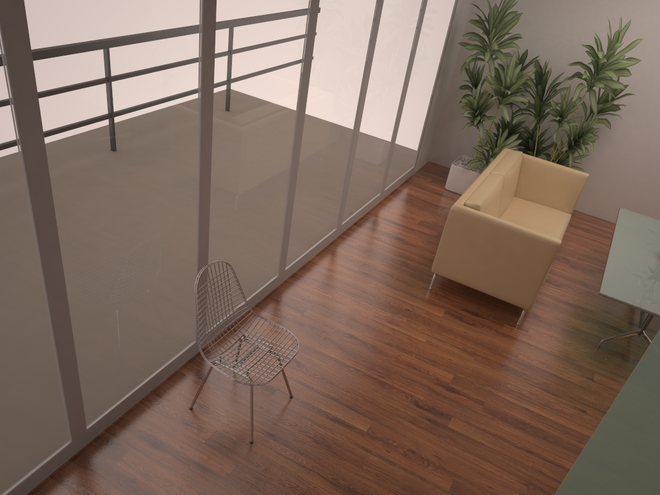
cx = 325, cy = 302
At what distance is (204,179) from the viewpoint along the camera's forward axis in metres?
3.12

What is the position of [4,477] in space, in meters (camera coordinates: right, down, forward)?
(-1.50, 0.82, 2.65)

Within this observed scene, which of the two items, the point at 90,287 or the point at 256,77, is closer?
the point at 90,287

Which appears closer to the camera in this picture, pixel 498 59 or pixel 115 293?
pixel 115 293

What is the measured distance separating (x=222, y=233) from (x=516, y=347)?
245cm

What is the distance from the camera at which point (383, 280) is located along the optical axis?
4932 mm

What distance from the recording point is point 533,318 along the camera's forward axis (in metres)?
4.81

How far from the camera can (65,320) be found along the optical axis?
2590mm

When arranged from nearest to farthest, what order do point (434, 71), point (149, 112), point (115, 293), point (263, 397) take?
point (149, 112) < point (115, 293) < point (263, 397) < point (434, 71)

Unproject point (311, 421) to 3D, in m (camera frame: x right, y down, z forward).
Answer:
(-0.09, 0.74, 3.51)

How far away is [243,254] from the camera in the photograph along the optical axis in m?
3.87

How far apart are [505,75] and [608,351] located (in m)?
2.94

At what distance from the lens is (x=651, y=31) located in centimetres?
566

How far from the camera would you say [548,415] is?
3877 millimetres

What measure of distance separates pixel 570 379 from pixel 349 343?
166cm

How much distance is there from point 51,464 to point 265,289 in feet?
6.52

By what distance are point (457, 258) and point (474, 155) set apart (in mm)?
2379

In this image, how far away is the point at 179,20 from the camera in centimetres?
250

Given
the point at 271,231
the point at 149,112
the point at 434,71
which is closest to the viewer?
the point at 149,112

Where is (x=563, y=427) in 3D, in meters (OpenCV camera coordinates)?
(1.59, 0.83, 3.80)

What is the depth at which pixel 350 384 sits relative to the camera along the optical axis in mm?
3828

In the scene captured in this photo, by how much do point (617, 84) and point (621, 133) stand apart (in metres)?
1.03

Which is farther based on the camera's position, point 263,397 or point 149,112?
point 263,397
